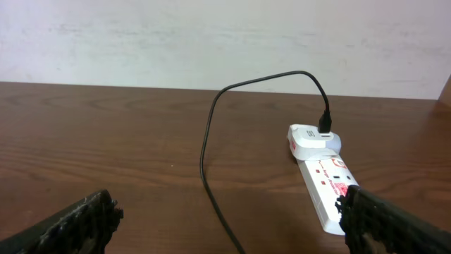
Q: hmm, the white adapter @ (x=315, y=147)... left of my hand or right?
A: right
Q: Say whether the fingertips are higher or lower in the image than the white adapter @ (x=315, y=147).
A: lower
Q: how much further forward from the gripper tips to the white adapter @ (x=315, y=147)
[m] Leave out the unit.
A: 0.213
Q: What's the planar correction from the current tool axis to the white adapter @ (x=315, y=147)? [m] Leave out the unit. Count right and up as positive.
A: [0.130, -0.092]
